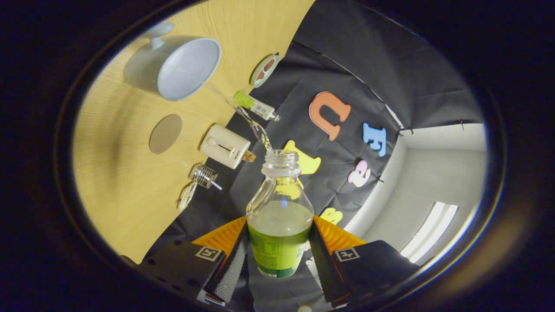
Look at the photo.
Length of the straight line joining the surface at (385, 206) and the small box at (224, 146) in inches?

The 3D distance between the surface at (385, 206) and the small box at (224, 146) comes to 62 inches.

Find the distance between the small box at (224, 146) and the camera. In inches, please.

The distance from the camera to the small box at (224, 146) is 18 inches.

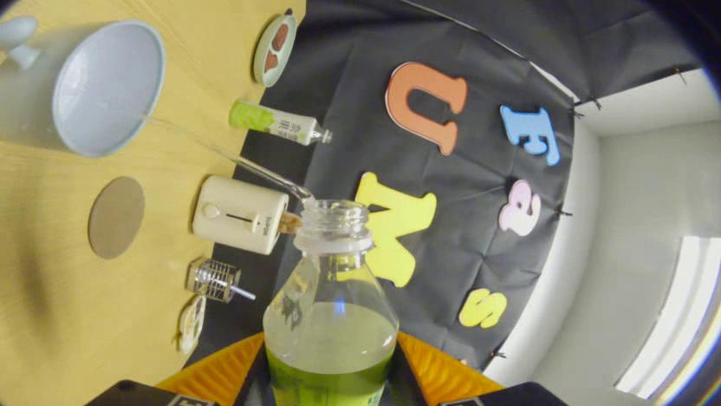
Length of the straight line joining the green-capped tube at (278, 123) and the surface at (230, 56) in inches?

The 3D distance between the green-capped tube at (278, 123) and the surface at (230, 56) comes to 7 inches.

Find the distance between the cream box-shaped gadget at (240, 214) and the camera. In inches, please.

The distance from the camera to the cream box-shaped gadget at (240, 214) is 18 inches.

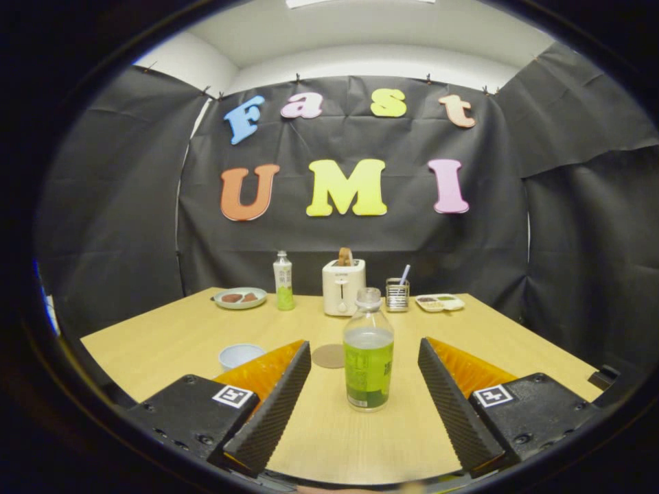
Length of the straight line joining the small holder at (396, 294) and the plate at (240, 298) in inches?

The 3D distance between the small holder at (396, 294) and the plate at (240, 298) comes to 22 inches.

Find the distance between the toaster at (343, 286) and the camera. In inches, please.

The distance from the camera to the toaster at (343, 286) is 24 inches.

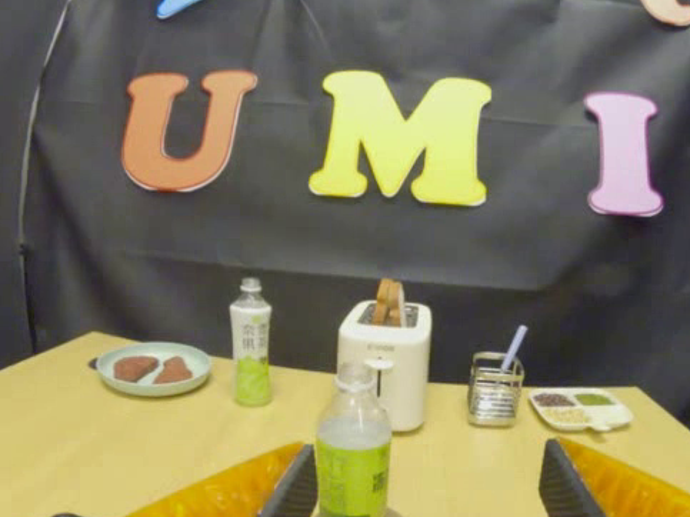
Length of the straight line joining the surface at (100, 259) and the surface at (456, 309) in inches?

The 3D distance between the surface at (100, 259) and the surface at (456, 309) comes to 31 inches.

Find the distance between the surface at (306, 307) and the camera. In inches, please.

The distance from the camera to the surface at (306, 307) is 35 inches.

